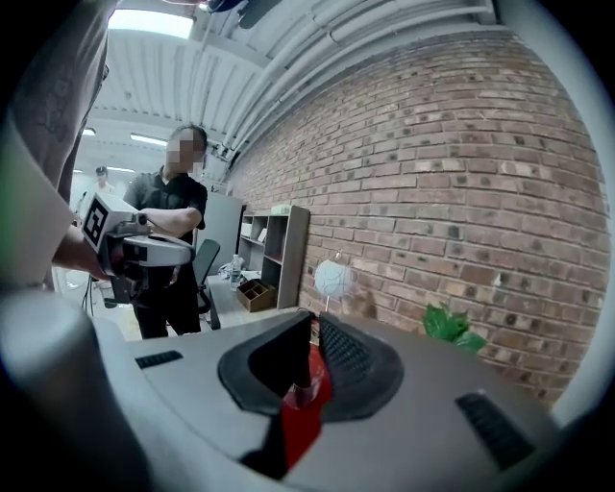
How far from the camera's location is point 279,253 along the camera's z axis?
1.056 metres

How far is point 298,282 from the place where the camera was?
0.878 meters

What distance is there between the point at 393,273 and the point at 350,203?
14.66 inches

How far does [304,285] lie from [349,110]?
1.127 metres

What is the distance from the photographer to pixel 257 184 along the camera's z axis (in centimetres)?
162.1

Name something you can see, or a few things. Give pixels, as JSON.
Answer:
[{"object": "ribbed white ceiling", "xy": [232, 86]}]

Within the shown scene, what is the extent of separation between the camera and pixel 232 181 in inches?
115.40

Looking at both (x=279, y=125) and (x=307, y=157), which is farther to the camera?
(x=279, y=125)

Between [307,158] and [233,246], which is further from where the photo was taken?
[233,246]

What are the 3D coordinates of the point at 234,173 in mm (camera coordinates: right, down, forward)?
(-1750, -1545, 2824)

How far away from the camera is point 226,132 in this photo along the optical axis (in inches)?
88.33

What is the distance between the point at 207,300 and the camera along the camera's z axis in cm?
101.2

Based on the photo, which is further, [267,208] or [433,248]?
[267,208]

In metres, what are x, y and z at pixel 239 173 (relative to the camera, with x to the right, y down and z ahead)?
(-1.414, -1.330, 2.454)

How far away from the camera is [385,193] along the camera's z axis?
542 millimetres

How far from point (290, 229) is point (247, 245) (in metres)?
0.893

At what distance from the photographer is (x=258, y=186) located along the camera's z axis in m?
1.562

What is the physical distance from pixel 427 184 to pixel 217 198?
186.5cm
